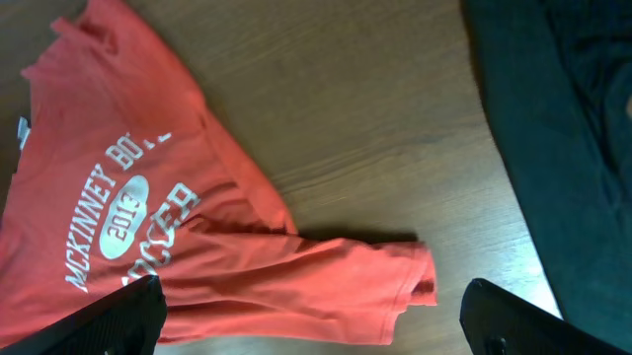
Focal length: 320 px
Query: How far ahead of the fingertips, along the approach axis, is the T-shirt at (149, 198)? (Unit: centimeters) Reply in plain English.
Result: The forward distance from the fingertips along the gripper's axis to the T-shirt at (149, 198) is 31.6cm.
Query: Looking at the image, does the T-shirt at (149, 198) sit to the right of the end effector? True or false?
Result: False
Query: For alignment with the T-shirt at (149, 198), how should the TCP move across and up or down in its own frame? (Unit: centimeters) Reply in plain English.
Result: In gripper coordinates, pointing the fingers straight at the T-shirt at (149, 198) calls for a shift of 22.9cm left and 14.0cm down.
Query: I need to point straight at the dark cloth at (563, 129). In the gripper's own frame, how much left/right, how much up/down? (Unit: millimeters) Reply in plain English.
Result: To center the dark cloth at (563, 129) on the tool axis, the gripper moves 276mm right and 28mm down.
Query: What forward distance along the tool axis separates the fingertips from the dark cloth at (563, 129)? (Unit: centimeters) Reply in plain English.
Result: The gripper's remaining advance to be level with the dark cloth at (563, 129) is 27.3cm.
